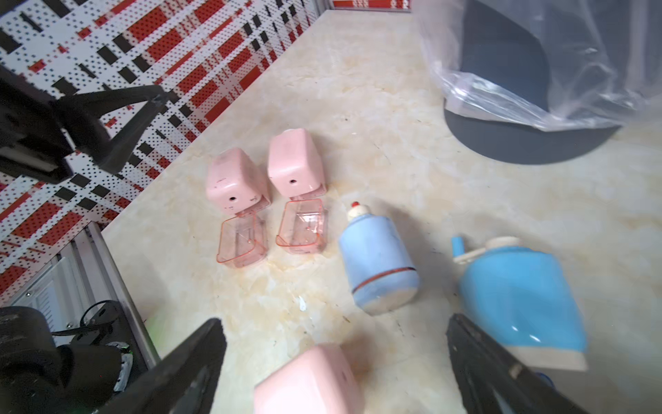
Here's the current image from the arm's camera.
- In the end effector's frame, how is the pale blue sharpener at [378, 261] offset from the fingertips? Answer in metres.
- Move the gripper 0.034 metres to the right, 0.031 metres down and 0.082 metres forward.
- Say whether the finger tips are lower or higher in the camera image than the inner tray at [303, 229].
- The finger tips are lower in the camera image.
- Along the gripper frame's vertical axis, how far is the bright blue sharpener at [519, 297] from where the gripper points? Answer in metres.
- It's 0.032 metres down in the gripper's frame.
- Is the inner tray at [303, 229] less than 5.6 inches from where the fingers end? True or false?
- False
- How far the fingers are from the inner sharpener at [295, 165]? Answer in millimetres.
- Around 207 millimetres to the inner sharpener at [295, 165].
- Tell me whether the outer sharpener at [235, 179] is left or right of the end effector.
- It's left for the outer sharpener at [235, 179].
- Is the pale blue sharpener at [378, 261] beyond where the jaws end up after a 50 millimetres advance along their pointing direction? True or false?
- True
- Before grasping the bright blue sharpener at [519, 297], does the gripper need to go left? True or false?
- False
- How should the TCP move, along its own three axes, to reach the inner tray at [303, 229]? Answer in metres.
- The fingertips will meet the inner tray at [303, 229] after a gripper-frame move of 0.044 metres to the left, 0.084 metres down and 0.208 metres forward.
